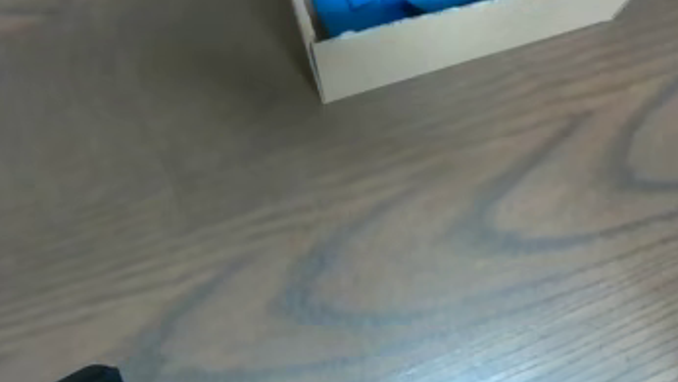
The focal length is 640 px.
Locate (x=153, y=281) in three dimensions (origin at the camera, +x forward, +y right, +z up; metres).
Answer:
(0.376, -0.103, -0.051)

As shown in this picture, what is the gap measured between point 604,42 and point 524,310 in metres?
0.176

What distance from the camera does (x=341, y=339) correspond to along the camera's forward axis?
365mm

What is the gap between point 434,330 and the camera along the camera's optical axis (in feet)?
1.189

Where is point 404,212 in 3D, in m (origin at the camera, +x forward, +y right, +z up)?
(0.374, 0.039, -0.013)

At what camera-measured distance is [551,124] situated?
377mm

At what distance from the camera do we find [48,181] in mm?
388

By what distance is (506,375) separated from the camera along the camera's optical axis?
14.01 inches

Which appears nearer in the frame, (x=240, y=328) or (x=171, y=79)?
(x=240, y=328)

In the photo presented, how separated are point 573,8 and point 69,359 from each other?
1.119ft

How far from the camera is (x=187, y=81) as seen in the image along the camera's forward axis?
0.393 meters

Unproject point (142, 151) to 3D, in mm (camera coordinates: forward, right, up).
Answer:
(388, -114, 23)

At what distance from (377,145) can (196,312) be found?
140mm

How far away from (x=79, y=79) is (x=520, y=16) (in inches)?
10.23

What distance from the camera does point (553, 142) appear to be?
1.230 feet

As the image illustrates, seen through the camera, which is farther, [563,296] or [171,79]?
[171,79]

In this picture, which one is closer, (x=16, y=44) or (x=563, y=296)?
(x=563, y=296)

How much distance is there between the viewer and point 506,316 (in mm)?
361

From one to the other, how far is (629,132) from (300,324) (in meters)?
0.229

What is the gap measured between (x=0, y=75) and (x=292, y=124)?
175 mm

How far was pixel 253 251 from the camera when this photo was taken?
0.375 m
